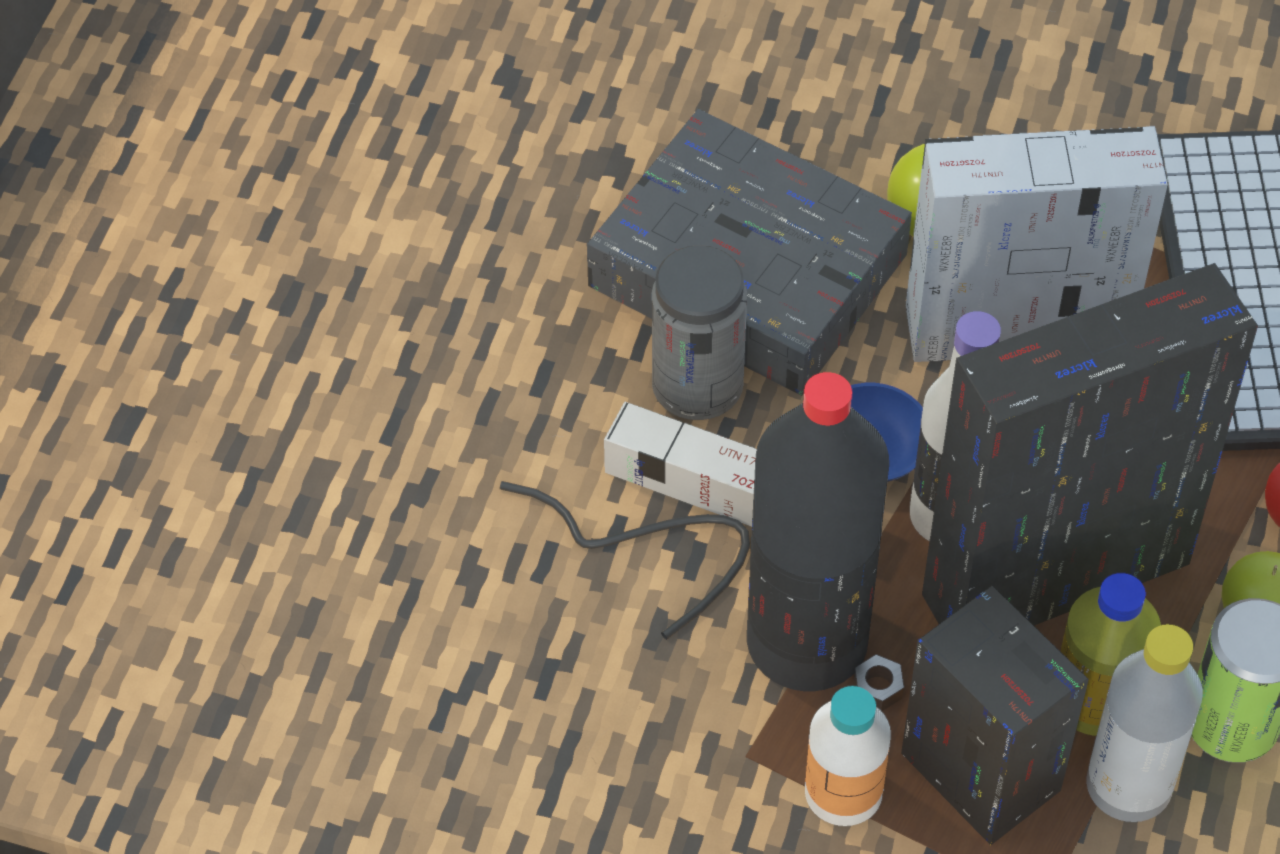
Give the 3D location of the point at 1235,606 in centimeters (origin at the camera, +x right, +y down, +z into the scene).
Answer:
(40.4, 12.2, 198.7)

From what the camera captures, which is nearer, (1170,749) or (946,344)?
(1170,749)

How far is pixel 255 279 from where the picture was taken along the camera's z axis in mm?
2300

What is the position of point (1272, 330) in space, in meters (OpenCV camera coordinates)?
(0.485, -0.074, 2.244)

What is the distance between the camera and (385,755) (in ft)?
6.769

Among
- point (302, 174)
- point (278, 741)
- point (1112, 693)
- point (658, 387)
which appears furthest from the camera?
point (302, 174)

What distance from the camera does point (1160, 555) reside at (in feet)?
6.929

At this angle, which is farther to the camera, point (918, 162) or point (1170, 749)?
point (918, 162)

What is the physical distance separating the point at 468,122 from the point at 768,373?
351 millimetres

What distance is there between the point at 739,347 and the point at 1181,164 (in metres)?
0.424

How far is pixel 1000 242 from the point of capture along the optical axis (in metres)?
2.130

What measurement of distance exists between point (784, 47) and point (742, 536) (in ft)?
1.591

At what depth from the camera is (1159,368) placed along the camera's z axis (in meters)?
1.890

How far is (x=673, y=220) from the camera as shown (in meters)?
2.260

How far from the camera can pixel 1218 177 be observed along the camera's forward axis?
2.328 m

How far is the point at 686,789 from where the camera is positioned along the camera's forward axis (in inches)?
80.59

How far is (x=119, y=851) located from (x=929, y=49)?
3.104ft
